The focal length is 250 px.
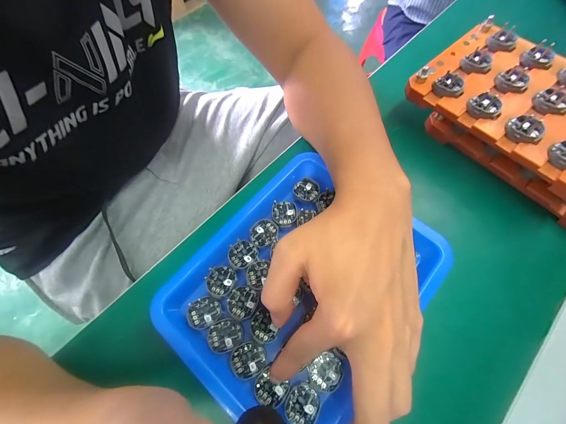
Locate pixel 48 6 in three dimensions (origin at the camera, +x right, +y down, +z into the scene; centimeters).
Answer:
(-16.4, -14.4, 17.7)

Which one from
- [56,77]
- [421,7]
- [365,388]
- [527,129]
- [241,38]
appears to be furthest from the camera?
[421,7]

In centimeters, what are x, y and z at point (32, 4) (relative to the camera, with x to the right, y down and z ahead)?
(-17.0, -14.1, 17.2)

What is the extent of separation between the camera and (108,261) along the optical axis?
34.3 centimetres

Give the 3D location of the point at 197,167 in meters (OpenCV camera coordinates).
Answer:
(-0.140, -0.073, 0.415)

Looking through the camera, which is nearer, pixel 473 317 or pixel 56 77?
pixel 56 77

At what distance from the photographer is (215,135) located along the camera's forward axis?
0.42 m

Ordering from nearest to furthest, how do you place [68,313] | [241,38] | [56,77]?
[56,77], [241,38], [68,313]

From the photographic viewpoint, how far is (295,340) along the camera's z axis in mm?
164

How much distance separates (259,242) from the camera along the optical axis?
24.2 cm

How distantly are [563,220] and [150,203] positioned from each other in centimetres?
48.8

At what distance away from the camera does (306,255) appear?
0.519ft

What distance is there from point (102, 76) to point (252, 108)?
248 millimetres

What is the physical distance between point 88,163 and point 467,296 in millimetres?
442

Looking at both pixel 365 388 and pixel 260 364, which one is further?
pixel 260 364

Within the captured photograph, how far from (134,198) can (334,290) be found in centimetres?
32.8

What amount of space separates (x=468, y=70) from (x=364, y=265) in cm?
26.0

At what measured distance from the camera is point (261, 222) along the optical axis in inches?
9.83

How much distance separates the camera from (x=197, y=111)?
43.7cm

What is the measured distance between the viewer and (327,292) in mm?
146

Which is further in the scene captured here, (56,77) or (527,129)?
(527,129)

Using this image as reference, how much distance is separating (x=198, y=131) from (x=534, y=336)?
474 millimetres

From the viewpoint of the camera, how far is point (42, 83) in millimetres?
190
